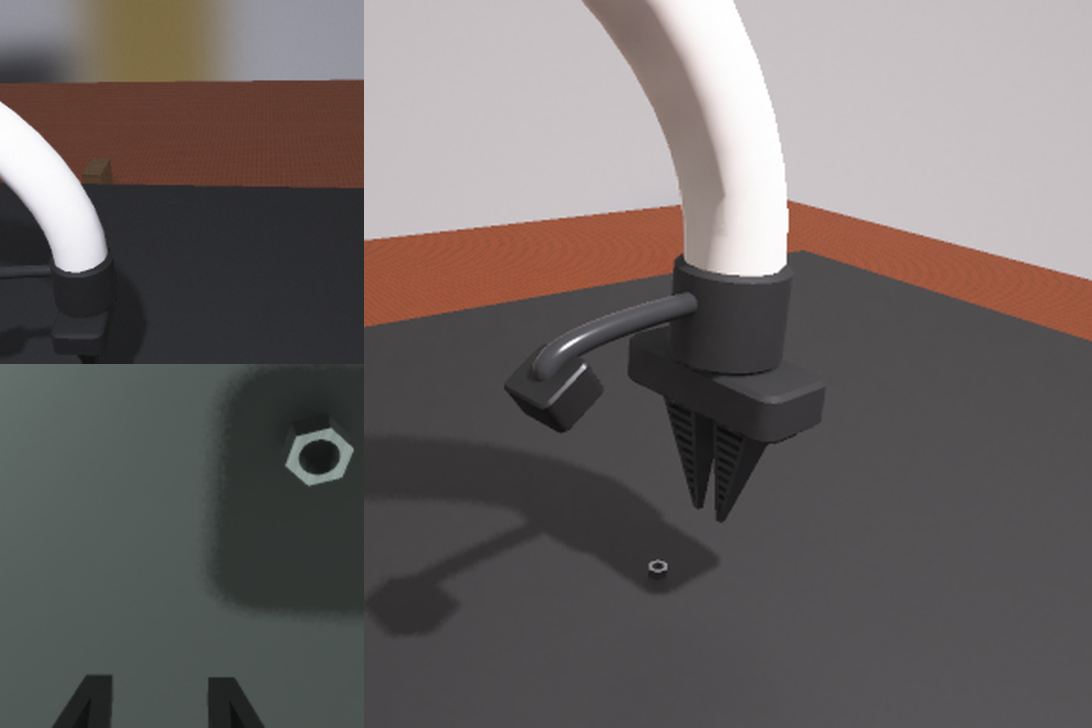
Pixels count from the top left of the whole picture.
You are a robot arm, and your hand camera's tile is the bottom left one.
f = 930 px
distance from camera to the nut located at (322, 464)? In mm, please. Around 205 mm
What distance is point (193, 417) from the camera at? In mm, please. Around 200 mm
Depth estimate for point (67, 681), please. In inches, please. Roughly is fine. Around 10 in
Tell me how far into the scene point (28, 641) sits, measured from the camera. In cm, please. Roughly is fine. Around 24 cm
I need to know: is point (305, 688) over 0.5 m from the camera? No
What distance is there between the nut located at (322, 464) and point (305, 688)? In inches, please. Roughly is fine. Around 3 in
